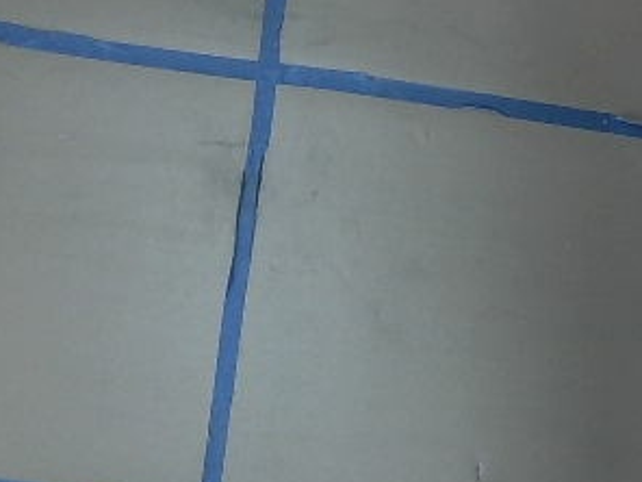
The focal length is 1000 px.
(1) Is point (161, 263) at less than 13in from the camera?
a. Yes b. No
Solution: b. No
(2) how far away is point (467, 430) from the camera in this shot
a. 41.3in b. 21.0in c. 81.5in
Solution: b. 21.0in
(3) Determine whether point (163, 183) is located at a distance greater than 40in from the camera.
a. No b. Yes
Solution: a. No
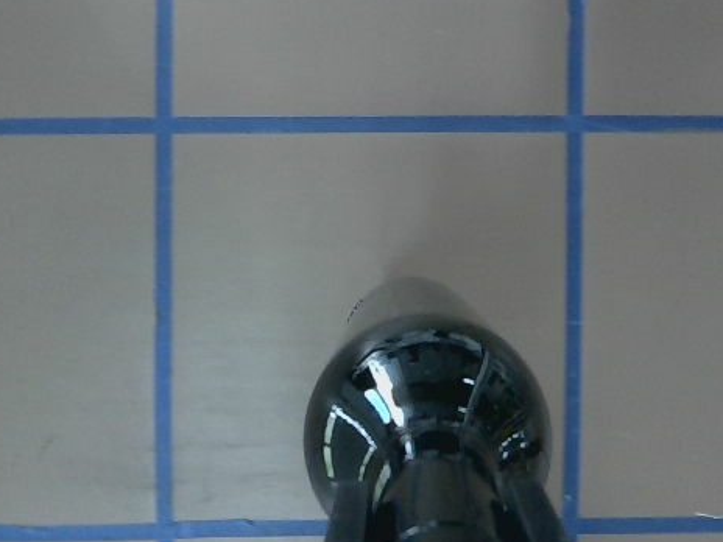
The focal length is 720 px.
(4) Is point (374, 407) at less than 10in from the camera?
a. Yes b. No
Solution: a. Yes
(5) how far away is point (560, 193) from the camera in this shot
a. 16.6in b. 7.5in c. 24.7in d. 11.2in
Solution: a. 16.6in
(6) Determine whether point (342, 190) is located at a distance greater than 20in from the camera.
a. No b. Yes
Solution: a. No
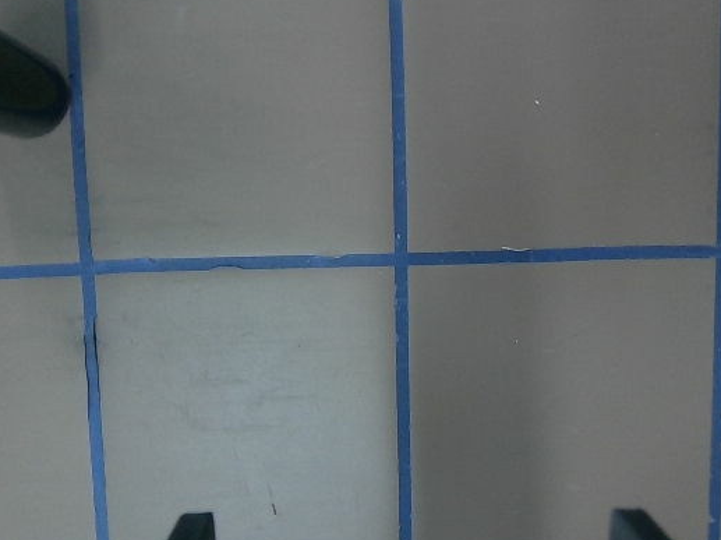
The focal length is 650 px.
(7) Is point (36, 46) at less than 10in from the camera?
a. Yes b. No
Solution: b. No
(8) how far away is point (293, 11) from the camera in this shot
a. 18.9in b. 31.6in c. 87.9in d. 52.7in
Solution: a. 18.9in
(9) Determine whether point (130, 242) is located at a distance greater than 10in from the camera.
a. No b. Yes
Solution: b. Yes
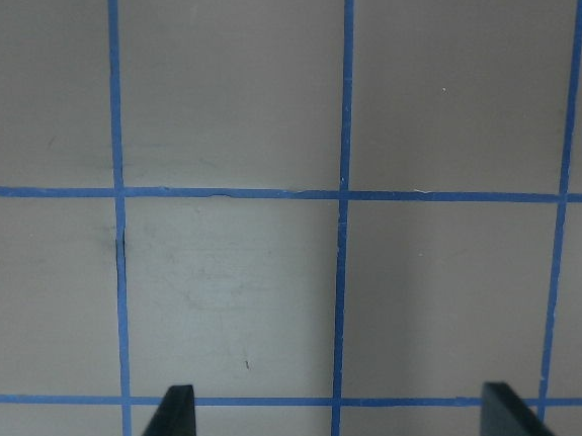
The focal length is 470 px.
(10) Is point (296, 348) at less than 16in from the camera?
a. Yes b. No
Solution: b. No
(11) how far away is point (113, 389) from the camera in this shot
a. 9.9in b. 20.9in c. 14.4in
Solution: b. 20.9in
(12) Determine whether point (137, 303) is located at a distance greater than 10in from the camera.
a. No b. Yes
Solution: b. Yes
